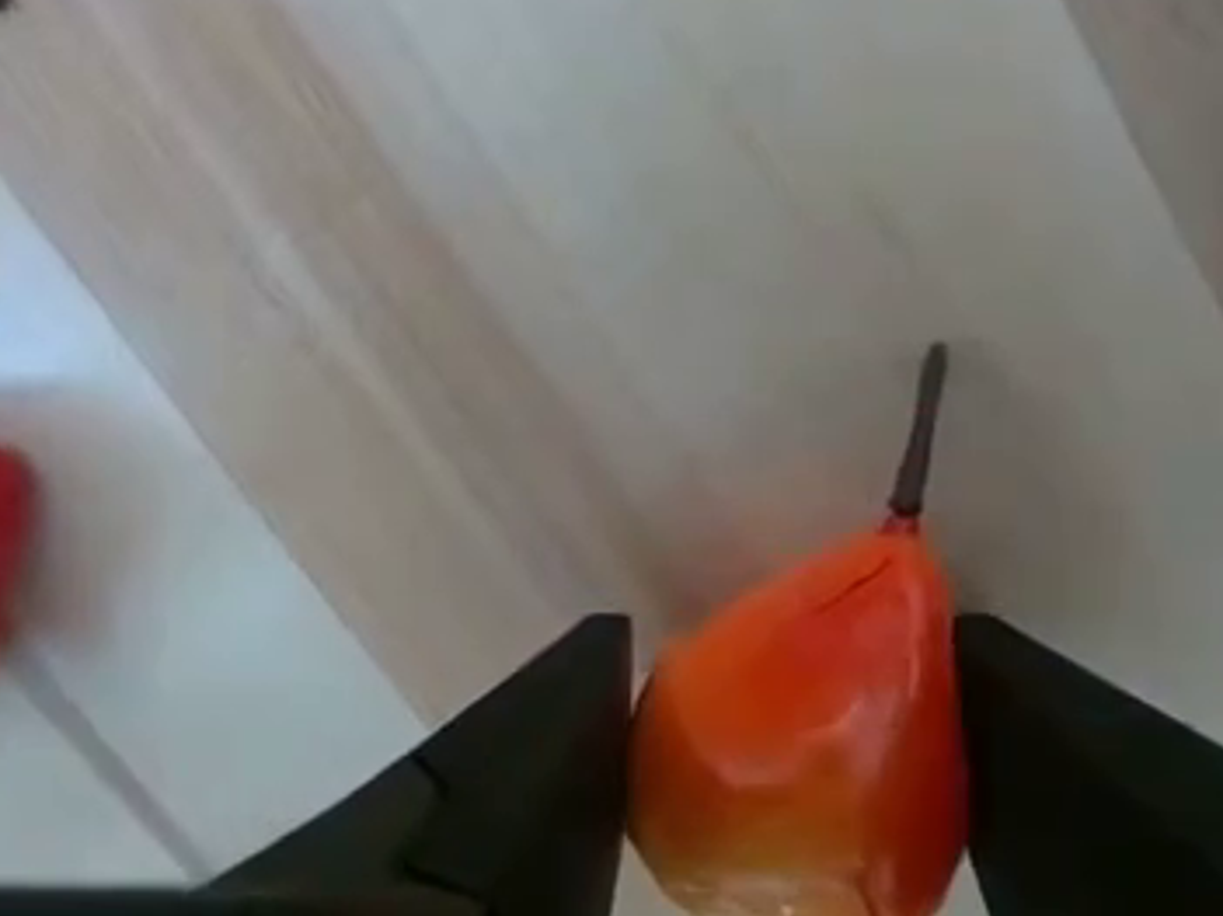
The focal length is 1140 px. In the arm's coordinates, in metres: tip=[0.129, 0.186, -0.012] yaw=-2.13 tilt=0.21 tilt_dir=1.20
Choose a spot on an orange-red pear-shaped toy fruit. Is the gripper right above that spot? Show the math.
Orange-red pear-shaped toy fruit: at (799, 750)
Going straight down, the gripper lands at: (794, 662)
Error right in the picture: about 0.002 m
Error up in the picture: about 0.004 m
Picture right, in the arm's axes = (cos(yaw), sin(yaw)) = (cos(-2.13), sin(-2.13)) = (-0.531, -0.848)
Picture up, in the arm's axes = (-sin(yaw), cos(yaw)) = (0.848, -0.531)
Move = error right * picture right + error up * picture up = 0.002 * (-0.531, -0.848) + 0.004 * (0.848, -0.531) = (0.002, -0.004) m
New position = tip + move = (0.129, 0.186) + (0.002, -0.004) = (0.131, 0.182) m
Distance to move = sqrt(0.002^2 + (-0.004)^2) = 0.004 m
Lined up (within 0.02 m)? 0.004 < 0.02, so yes
